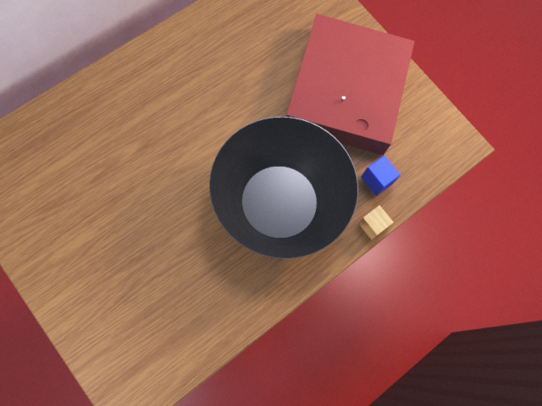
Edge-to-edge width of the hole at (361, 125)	2 centimeters
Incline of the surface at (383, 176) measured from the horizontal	1 degree
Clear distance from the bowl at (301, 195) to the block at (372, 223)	4 centimeters
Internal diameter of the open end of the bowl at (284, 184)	22 centimeters
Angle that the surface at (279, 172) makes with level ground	0 degrees
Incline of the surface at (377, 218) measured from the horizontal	0 degrees
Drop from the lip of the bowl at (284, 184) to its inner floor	9 centimeters
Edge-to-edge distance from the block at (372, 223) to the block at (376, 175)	3 centimeters
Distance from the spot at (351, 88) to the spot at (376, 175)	16 centimeters
